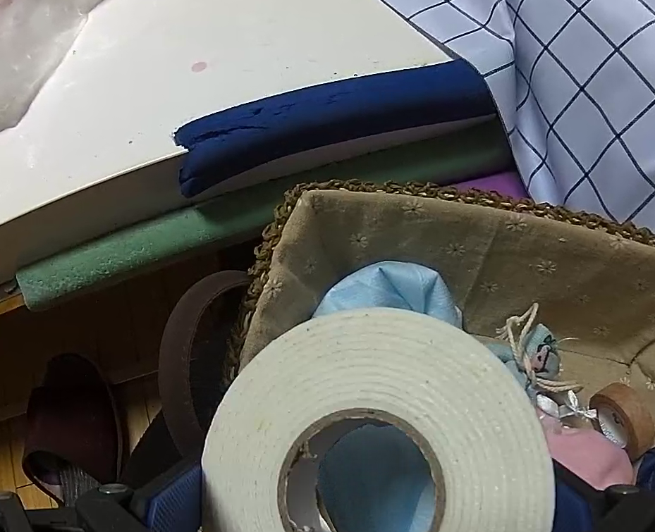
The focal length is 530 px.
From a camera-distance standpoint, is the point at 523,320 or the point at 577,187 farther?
the point at 577,187

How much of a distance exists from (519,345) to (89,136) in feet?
0.92

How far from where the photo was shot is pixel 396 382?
0.366 feet

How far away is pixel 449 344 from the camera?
113 millimetres

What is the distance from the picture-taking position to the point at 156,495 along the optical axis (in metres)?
0.10

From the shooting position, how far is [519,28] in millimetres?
308

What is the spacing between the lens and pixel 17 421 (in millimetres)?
505

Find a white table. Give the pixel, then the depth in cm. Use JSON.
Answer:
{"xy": [85, 89], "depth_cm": 33.1}

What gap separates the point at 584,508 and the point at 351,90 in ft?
0.86

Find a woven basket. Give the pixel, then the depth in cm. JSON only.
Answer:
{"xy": [508, 216], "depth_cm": 22.1}

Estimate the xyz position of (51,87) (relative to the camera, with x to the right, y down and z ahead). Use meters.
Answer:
(-0.205, -0.138, 0.338)

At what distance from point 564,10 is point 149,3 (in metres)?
0.31

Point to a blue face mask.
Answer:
(388, 294)

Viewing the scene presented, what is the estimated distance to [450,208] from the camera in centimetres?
22.7

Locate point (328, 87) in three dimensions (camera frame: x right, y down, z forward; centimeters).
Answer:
(-0.1, -10.7, 30.1)

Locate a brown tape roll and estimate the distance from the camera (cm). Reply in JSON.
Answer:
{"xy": [625, 421], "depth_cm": 21.9}

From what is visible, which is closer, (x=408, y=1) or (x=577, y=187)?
(x=577, y=187)

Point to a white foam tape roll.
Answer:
(378, 470)

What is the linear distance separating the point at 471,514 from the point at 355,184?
164 mm

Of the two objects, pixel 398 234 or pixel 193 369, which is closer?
pixel 193 369

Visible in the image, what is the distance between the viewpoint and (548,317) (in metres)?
0.26

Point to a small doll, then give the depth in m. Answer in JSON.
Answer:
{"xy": [536, 364], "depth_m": 0.225}

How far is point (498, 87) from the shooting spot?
0.30 m
